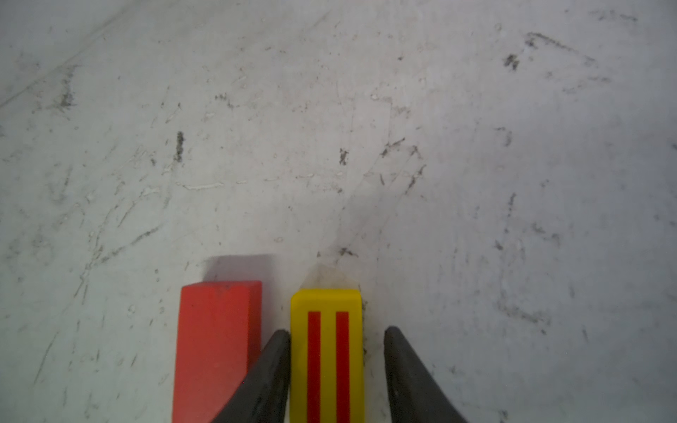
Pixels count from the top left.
Suppose the red block located at [219, 310] and the yellow block located at [328, 371] swapped spots. In the image, which side of the red block located at [219, 310] would the yellow block located at [328, 371] then be on: left or right?
Answer:
Left
Is the list [the yellow block located at [328, 371], the red block located at [219, 310]] already sorted by image x from smallest to largest, with x growing rightward?
Answer:
No
